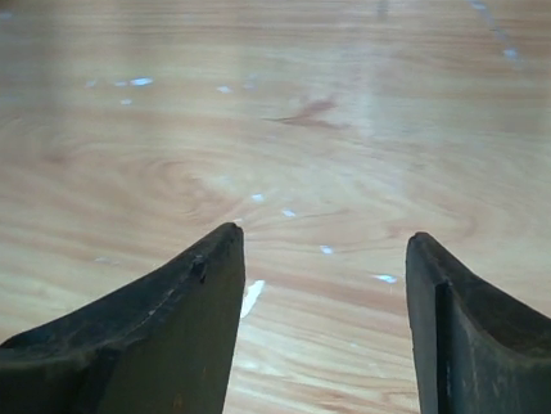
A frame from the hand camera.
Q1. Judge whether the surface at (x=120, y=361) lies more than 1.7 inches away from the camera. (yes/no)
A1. Yes

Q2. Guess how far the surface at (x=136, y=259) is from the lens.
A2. 27.6 centimetres

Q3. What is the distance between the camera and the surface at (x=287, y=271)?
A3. 23.8 centimetres

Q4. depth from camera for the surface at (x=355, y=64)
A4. 18.2 centimetres

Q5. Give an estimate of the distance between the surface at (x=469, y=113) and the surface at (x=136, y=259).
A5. 17.4 centimetres

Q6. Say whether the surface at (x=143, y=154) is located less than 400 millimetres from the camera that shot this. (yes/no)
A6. Yes

